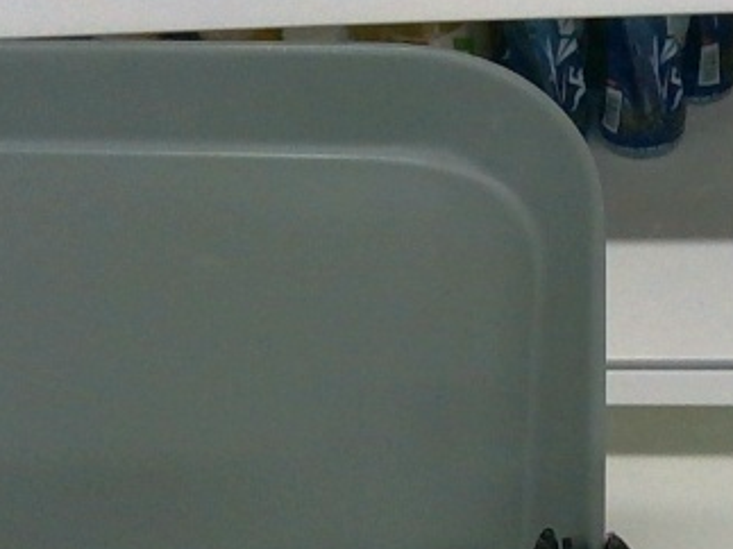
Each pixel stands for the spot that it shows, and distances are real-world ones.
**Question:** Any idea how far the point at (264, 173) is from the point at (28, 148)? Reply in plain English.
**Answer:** Somewhere around 4.2 centimeters.

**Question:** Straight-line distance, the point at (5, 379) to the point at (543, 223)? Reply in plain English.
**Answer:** 8.3 centimeters or so.

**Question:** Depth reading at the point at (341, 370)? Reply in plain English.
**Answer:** 12.8 centimeters, roughly.

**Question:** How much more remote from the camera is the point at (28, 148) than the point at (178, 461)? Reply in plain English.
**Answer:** Close to 4.4 centimeters.

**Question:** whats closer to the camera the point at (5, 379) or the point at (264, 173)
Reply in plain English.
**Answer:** I'd say the point at (5, 379).

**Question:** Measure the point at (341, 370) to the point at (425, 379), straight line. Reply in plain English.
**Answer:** Roughly 1.2 centimeters.

